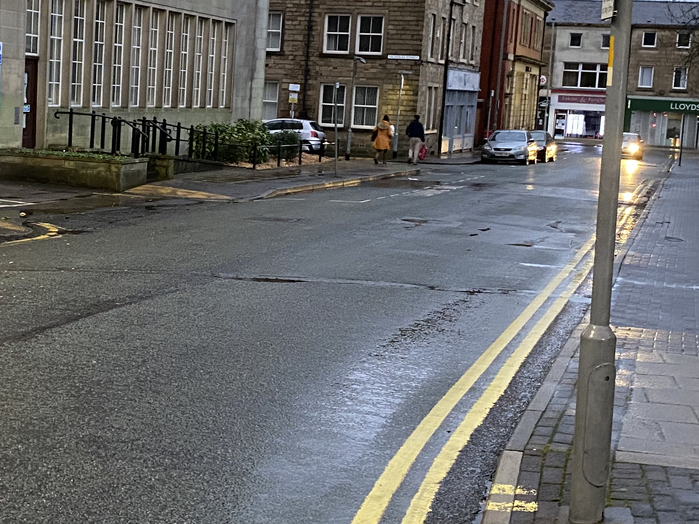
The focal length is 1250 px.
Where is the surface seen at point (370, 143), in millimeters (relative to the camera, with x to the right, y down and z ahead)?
(876, -5305, 56204)

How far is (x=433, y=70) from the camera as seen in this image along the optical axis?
59.5 meters

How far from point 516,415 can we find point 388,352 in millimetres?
1965

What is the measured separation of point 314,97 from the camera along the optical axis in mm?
57806

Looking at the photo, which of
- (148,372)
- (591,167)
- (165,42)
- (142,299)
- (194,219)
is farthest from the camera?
(591,167)

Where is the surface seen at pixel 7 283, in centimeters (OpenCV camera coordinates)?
(-346, 22, 1237)

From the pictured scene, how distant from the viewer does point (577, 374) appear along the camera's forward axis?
7.62 meters

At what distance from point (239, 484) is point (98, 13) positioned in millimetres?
26064

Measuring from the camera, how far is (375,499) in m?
6.48

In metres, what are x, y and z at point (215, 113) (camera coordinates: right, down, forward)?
(-4.22, -4.69, 39.03)

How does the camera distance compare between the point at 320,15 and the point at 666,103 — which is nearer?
the point at 320,15

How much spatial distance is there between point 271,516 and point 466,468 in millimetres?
1496

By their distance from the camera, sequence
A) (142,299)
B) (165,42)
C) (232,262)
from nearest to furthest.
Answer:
(142,299)
(232,262)
(165,42)

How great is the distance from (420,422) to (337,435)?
0.71 metres

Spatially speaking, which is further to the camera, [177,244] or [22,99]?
[22,99]

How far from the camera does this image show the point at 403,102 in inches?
2215

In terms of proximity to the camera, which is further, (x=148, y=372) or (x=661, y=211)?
(x=661, y=211)

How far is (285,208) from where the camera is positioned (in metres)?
23.8

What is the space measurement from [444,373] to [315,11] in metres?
49.5

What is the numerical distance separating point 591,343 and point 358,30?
172 ft

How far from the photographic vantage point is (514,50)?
79.3 m

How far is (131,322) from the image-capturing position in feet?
34.8

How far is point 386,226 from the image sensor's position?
20967 mm
